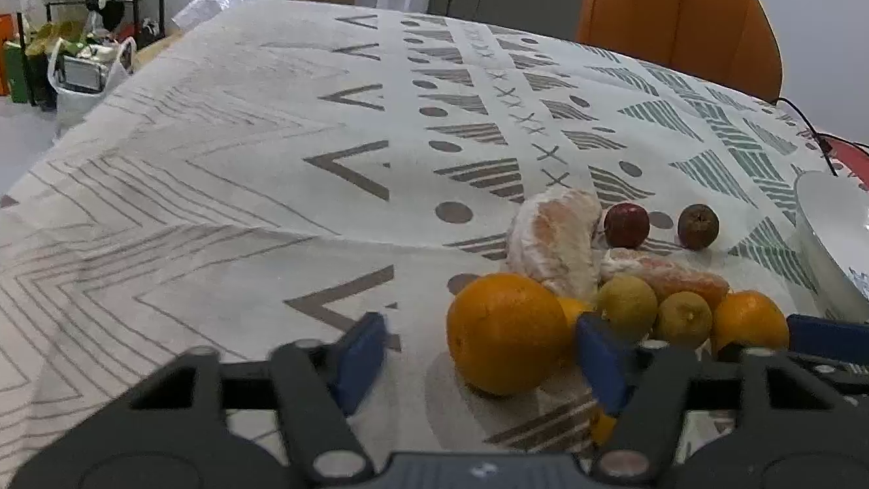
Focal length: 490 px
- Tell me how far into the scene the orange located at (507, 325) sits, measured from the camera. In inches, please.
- About 5.8 inches
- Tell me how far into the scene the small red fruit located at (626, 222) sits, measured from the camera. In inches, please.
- About 9.4 inches
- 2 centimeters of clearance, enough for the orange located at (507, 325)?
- Nope
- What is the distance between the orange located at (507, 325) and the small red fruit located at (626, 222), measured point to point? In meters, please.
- About 0.117 meters
